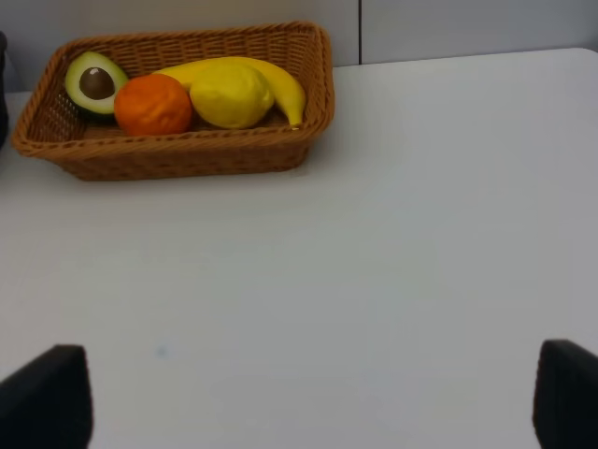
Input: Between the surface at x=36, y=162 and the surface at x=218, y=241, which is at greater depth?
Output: surface at x=36, y=162
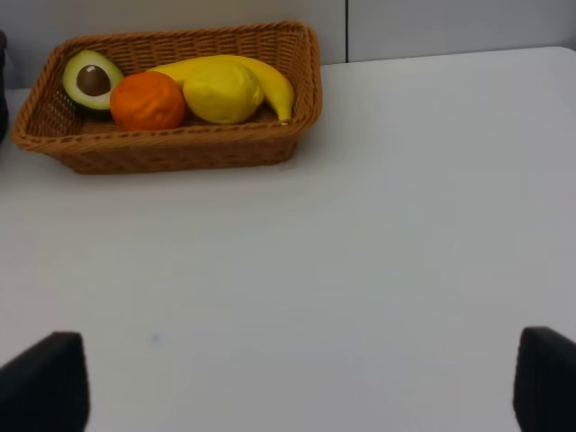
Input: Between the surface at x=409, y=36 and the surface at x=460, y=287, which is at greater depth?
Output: surface at x=409, y=36
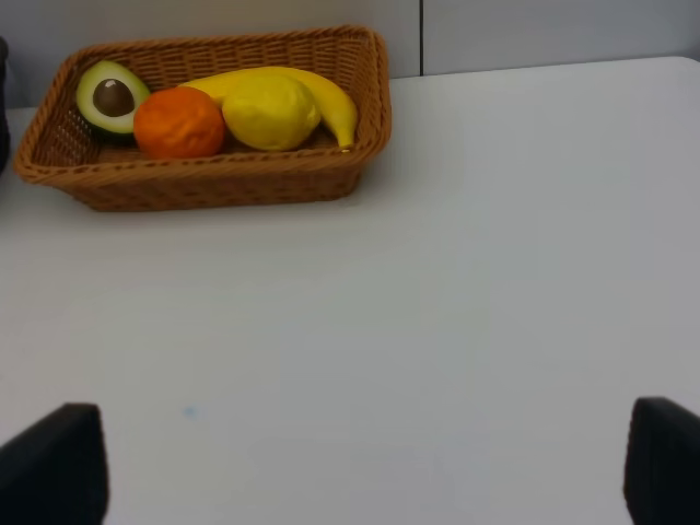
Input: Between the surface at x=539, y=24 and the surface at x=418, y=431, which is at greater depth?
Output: surface at x=539, y=24
